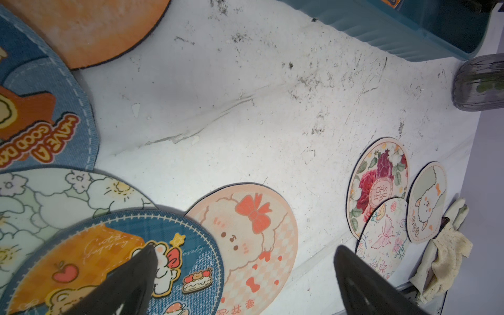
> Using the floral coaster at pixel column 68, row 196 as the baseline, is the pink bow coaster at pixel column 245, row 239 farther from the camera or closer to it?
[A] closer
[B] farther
[B] farther
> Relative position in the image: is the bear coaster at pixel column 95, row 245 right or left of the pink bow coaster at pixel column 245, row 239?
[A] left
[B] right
[A] left
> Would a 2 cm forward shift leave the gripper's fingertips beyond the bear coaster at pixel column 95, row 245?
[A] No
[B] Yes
[A] No
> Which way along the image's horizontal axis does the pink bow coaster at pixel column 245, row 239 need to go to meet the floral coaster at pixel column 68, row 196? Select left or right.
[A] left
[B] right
[A] left
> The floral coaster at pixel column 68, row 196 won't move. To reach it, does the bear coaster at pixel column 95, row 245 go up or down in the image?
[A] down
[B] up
[B] up
